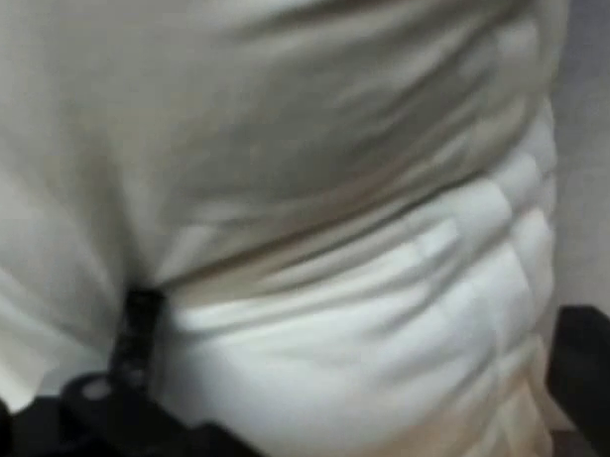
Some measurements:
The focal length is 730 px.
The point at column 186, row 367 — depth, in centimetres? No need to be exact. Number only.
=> 16
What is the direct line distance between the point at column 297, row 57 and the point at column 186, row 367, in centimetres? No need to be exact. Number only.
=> 7
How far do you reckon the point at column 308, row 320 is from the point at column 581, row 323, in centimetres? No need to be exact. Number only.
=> 5
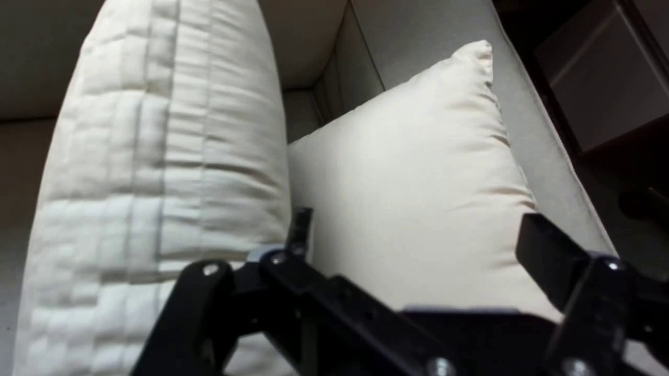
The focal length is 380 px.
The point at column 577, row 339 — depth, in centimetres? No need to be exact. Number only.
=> 8
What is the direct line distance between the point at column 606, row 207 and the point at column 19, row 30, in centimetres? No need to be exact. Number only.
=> 175
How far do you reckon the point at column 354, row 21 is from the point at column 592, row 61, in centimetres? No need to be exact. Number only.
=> 125
